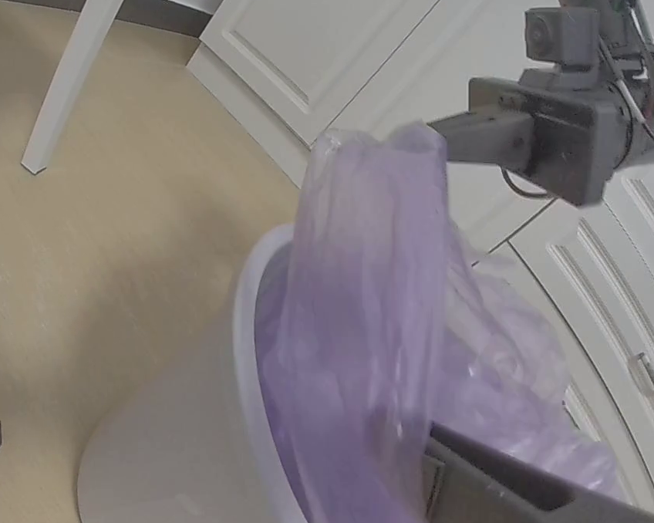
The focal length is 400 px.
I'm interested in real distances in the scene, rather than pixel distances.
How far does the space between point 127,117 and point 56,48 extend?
0.721 feet

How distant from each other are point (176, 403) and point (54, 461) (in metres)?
0.185

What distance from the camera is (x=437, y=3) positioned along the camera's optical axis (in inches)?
27.30

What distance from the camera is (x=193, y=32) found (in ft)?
3.598

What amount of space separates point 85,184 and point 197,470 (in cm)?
42.4

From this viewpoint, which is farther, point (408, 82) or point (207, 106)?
point (207, 106)

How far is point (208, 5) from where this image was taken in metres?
1.051

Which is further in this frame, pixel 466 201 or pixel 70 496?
pixel 466 201

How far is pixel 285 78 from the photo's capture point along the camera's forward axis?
2.732 ft

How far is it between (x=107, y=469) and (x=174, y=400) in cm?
10.0

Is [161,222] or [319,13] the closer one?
[161,222]

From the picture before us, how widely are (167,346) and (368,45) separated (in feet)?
2.232

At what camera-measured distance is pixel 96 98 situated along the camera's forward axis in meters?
0.559

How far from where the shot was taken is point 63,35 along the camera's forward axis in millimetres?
599

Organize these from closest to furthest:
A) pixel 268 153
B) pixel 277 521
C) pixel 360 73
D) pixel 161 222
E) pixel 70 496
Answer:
1. pixel 277 521
2. pixel 70 496
3. pixel 161 222
4. pixel 360 73
5. pixel 268 153

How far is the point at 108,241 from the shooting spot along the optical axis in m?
0.417

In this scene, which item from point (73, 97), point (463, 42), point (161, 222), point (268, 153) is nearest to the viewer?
point (73, 97)

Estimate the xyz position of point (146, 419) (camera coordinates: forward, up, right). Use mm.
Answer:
(191, -87, -90)

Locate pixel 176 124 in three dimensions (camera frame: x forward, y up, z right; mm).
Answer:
(694, 262, -274)

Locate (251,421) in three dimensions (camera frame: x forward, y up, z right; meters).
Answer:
(0.127, -0.053, -0.022)

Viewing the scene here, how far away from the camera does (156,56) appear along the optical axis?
0.830 meters

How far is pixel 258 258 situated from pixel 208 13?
4.023 feet

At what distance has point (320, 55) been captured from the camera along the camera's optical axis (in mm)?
794
